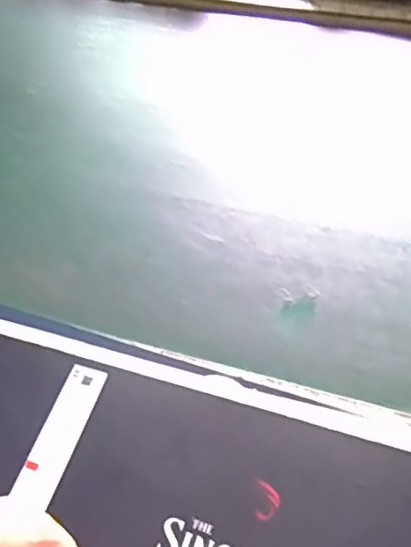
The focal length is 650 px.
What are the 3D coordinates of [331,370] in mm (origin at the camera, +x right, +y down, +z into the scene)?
(82, 64, 428)

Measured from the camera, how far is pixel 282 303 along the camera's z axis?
45.7cm

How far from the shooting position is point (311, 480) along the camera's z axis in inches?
14.56

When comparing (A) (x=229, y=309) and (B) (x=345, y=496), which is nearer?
(B) (x=345, y=496)

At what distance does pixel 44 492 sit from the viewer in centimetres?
37.1

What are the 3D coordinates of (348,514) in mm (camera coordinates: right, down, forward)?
(79, 133, 360)

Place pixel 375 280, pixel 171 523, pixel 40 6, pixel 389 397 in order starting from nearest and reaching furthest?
pixel 171 523 → pixel 389 397 → pixel 375 280 → pixel 40 6

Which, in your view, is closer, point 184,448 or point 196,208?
point 184,448

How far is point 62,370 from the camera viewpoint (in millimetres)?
417

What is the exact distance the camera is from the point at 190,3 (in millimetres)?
708

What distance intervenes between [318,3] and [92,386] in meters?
0.473

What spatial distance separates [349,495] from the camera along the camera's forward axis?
1.200 feet

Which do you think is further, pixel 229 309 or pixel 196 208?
pixel 196 208

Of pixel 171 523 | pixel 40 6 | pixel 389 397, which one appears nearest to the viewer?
pixel 171 523

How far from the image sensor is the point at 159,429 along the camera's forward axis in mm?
384

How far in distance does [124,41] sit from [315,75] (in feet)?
0.782

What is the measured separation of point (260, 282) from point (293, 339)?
48 millimetres

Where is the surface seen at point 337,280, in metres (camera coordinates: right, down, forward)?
(0.093, 0.005, 0.468)

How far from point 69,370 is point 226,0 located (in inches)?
18.47

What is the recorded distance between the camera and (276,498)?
1.195 feet

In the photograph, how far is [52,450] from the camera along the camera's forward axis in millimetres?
387

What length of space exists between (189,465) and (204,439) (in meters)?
0.018

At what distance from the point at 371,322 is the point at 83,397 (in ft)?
0.650
